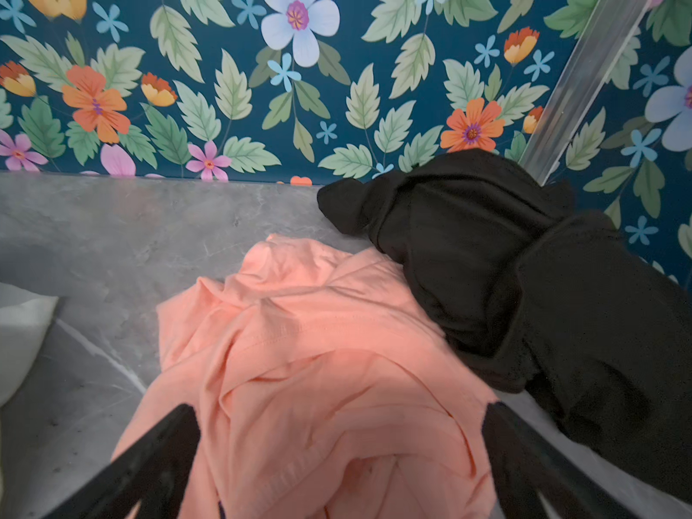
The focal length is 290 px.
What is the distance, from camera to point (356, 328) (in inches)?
7.97

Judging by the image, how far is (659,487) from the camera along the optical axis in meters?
0.190

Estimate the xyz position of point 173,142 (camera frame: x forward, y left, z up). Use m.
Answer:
(0.386, 0.235, 0.149)

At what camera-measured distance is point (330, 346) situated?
200mm

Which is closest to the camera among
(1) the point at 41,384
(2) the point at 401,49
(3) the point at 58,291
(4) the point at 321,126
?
(1) the point at 41,384

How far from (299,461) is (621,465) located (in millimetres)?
204

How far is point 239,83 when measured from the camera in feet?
1.148

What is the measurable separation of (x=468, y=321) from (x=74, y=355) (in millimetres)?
277

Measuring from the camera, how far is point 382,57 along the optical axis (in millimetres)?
346

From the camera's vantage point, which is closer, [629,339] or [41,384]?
[629,339]

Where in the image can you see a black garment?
(535, 278)

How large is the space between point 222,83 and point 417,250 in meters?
0.318

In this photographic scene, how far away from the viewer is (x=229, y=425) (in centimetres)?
16.6

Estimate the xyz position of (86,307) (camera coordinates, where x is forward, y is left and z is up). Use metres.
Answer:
(0.236, 0.215, -0.037)

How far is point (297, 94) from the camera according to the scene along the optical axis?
36.4 cm

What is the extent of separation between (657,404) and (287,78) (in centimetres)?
41.8

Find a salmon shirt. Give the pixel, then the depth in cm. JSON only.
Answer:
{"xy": [310, 359], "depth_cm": 19.5}

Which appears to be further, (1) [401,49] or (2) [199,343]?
(1) [401,49]

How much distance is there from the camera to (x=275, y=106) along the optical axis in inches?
14.57
